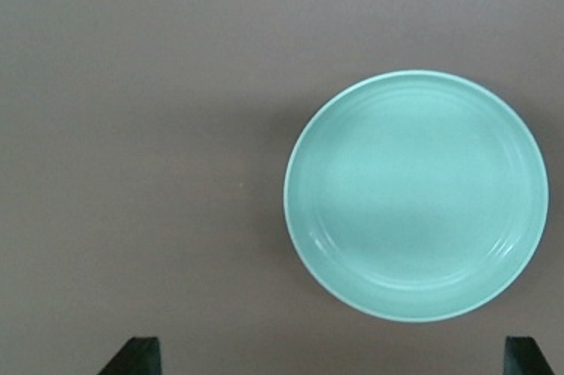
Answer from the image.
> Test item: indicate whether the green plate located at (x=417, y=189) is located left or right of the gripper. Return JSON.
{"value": "right"}
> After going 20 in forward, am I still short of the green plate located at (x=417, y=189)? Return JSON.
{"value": false}
